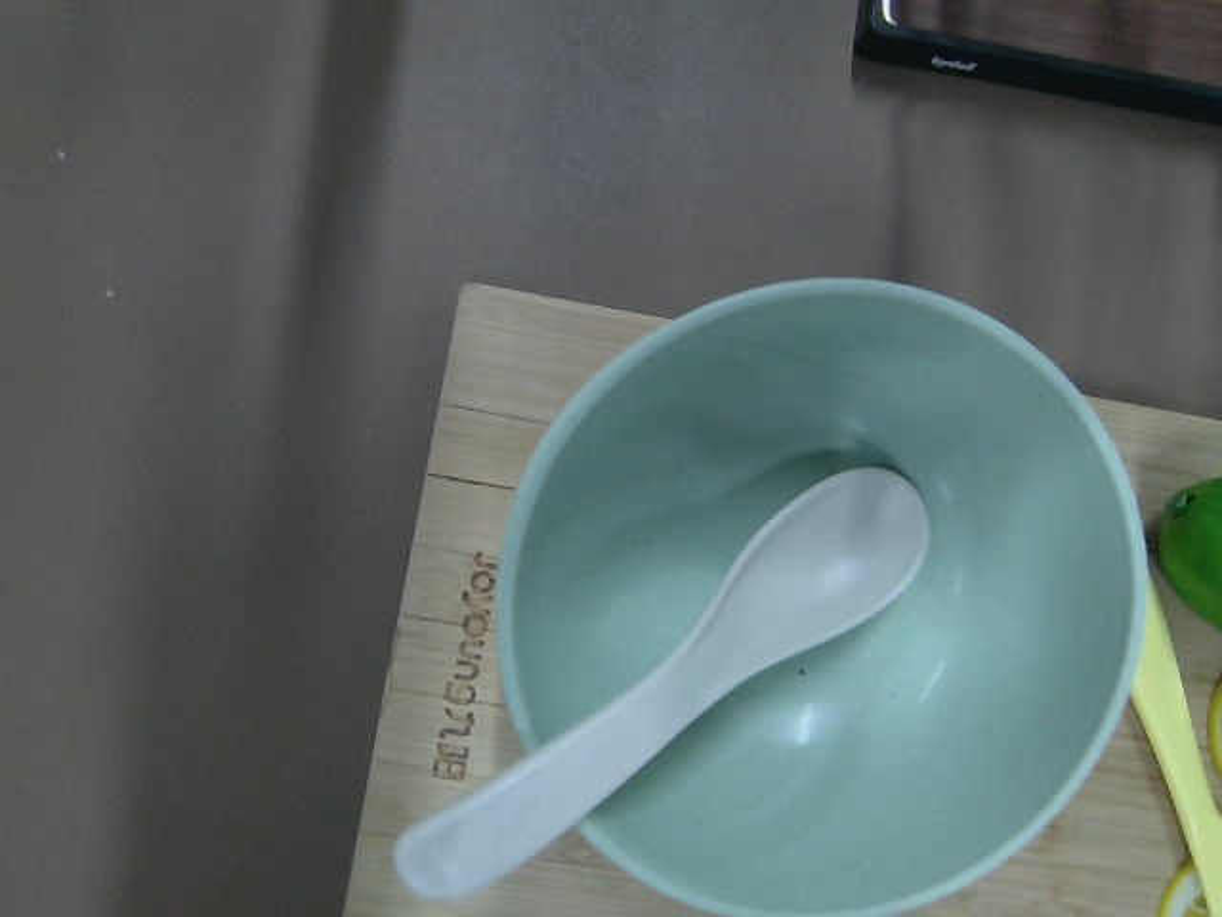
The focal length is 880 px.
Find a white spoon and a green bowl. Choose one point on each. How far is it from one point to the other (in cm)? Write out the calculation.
White spoon: at (829, 562), depth ≈ 21.9 cm
Green bowl: at (892, 759), depth ≈ 21.7 cm
Gap in the image plane ≈ 5.0 cm
Depth gap = 21.9 - 21.7 = 0.2 cm
Total distance = sqrt(gap in the image plane^2 + depth gap^2) = sqrt(5.0^2 + 0.2^2) = 5.0 cm
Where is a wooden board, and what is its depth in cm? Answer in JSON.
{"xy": [524, 352], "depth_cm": 28.1}
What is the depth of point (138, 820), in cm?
27.7
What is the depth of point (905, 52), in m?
0.308
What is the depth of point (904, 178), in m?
0.311
